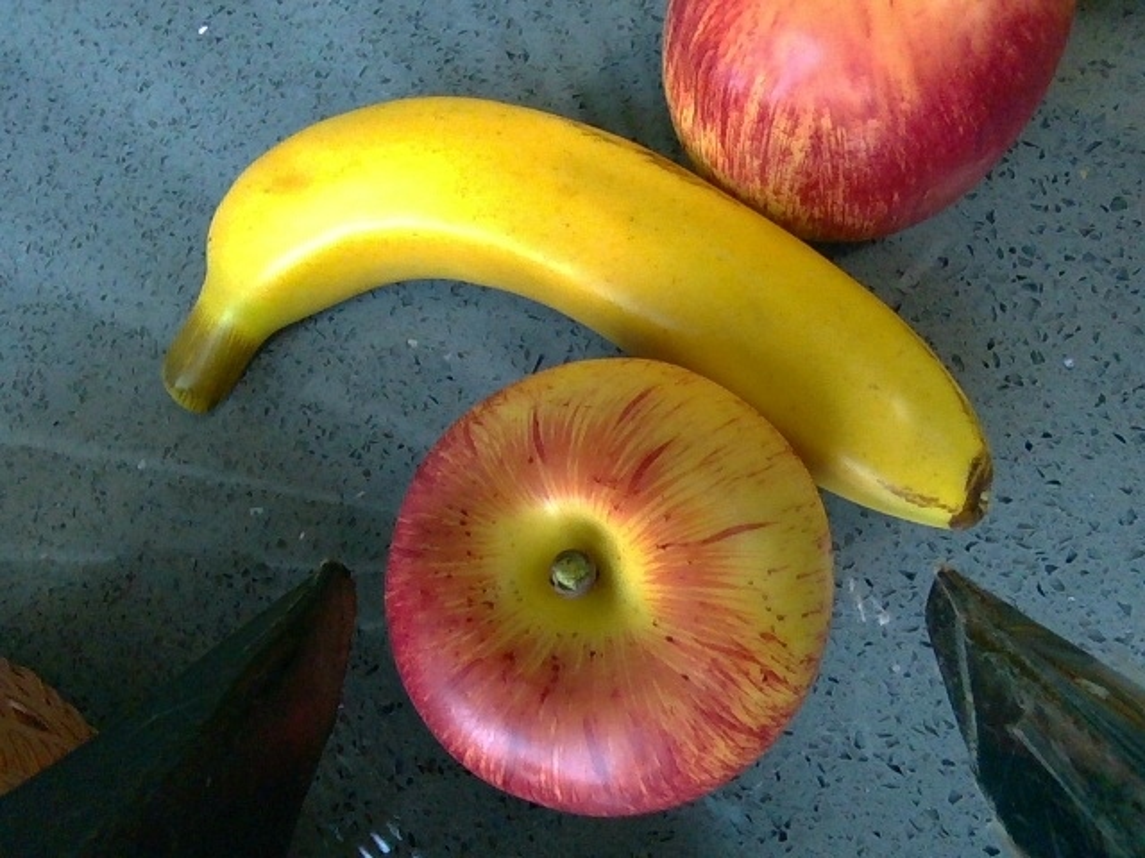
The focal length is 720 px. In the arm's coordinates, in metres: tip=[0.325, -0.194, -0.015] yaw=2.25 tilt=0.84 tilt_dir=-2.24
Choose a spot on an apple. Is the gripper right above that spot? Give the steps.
Apple: at (610, 588)
Going straight down, the gripper lands at: (632, 590)
Gap right in the image ≈ -0.002 m
Gap up in the image ≈ 0.000 m
Image right, in the arm's axes = (cos(yaw), sin(yaw)) = (cos(2.25), sin(2.25)) = (-0.628, 0.778)
Image up, in the arm's axes = (-sin(yaw), cos(yaw)) = (-0.778, -0.628)
Move = gap right × image right + gap up × image up = -0.002 × (-0.628, 0.778) + 0.000 × (-0.778, -0.628) = (0.001, -0.002) m
Goal = tip + move = (0.325, -0.194) + (0.001, -0.002) = (0.326, -0.196) m
Distance to move = √(0.001² + (-0.002)²) = 0.002 m
Lined up (within 0.02 m)? 0.002 < 0.02, so yes
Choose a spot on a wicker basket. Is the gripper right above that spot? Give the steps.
Wicker basket: at (42, 724)
Going straight down, the gripper lands at: (632, 590)
Gap right in the image ≈ -0.141 m
Gap up in the image ≈ -0.027 m
Image right, in the arm's axes = (cos(yaw), sin(yaw)) = (cos(2.25), sin(2.25)) = (-0.628, 0.778)
Image up, in the arm's axes = (-sin(yaw), cos(yaw)) = (-0.778, -0.628)
Move = gap right × image right + gap up × image up = -0.141 × (-0.628, 0.778) + (-0.027) × (-0.778, -0.628) = (0.110, -0.093) m
Goal = tip + move = (0.325, -0.194) + (0.110, -0.093) = (0.435, -0.287) m
Distance to move = √(0.110² + (-0.093)²) = 0.144 m
Lined up (within 0.02 m)? 0.144 ≥ 0.02, so no
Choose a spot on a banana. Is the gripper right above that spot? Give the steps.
Banana: at (534, 204)
Going straight down, the gripper lands at: (632, 590)
Gap right in the image ≈ -0.021 m
Gap up in the image ≈ 0.076 m
Image right, in the arm's axes = (cos(yaw), sin(yaw)) = (cos(2.25), sin(2.25)) = (-0.628, 0.778)
Image up, in the arm's axes = (-sin(yaw), cos(yaw)) = (-0.778, -0.628)
Move = gap right × image right + gap up × image up = -0.021 × (-0.628, 0.778) + 0.076 × (-0.778, -0.628) = (-0.046, -0.064) m
Goal = tip + move = (0.325, -0.194) + (-0.046, -0.064) = (0.279, -0.258) m
Distance to move = √((-0.046)² + (-0.064)²) = 0.079 m
Lined up (within 0.02 m)? 0.079 ≥ 0.02, so no
